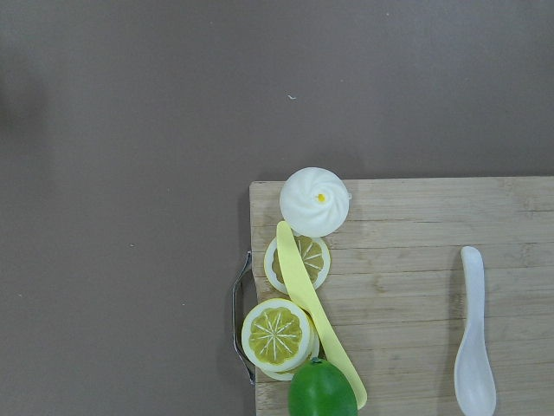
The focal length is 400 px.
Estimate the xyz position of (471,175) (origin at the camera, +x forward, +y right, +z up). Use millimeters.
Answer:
(397, 191, 34)

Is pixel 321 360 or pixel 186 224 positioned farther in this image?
pixel 186 224

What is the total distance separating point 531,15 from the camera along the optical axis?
1.369 feet

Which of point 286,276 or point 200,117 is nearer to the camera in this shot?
point 286,276

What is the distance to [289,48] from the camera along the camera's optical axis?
388 millimetres

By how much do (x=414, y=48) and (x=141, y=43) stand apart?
0.867 ft

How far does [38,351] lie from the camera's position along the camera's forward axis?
34.4 centimetres

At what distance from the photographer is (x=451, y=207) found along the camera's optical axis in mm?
378

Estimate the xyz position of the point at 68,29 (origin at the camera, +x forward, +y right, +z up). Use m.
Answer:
(0.369, -0.192, 0.167)

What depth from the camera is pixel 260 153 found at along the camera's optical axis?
14.85 inches

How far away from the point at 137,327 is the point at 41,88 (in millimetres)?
230

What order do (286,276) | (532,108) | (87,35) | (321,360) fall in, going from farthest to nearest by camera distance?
(532,108)
(87,35)
(286,276)
(321,360)

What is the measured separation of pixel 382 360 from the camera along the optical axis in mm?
359

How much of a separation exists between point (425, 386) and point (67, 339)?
12.53 inches

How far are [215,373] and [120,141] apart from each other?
0.736ft

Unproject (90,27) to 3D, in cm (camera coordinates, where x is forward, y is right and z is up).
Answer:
(37.1, -17.3, 16.9)

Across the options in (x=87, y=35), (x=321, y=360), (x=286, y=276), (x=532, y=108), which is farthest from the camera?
(x=532, y=108)

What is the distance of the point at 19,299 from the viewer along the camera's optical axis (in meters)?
0.34

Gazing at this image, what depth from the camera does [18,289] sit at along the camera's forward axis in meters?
0.35

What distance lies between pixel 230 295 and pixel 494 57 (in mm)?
355

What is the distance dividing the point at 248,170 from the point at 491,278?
249 millimetres

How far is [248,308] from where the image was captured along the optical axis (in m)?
0.37

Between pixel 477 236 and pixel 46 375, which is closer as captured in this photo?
pixel 46 375
